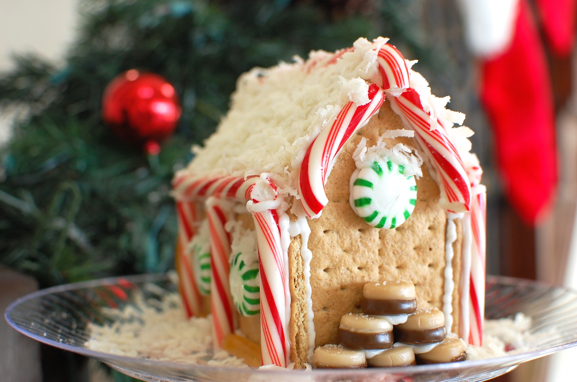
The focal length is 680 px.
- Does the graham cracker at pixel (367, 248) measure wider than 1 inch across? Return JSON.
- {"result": true}
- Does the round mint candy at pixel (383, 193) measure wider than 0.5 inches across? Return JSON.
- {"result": true}
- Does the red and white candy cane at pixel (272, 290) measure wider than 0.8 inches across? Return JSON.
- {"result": false}
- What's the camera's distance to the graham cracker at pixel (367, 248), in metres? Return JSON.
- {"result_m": 0.239}
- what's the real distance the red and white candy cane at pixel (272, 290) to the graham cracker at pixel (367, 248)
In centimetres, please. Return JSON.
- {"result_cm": 3.8}
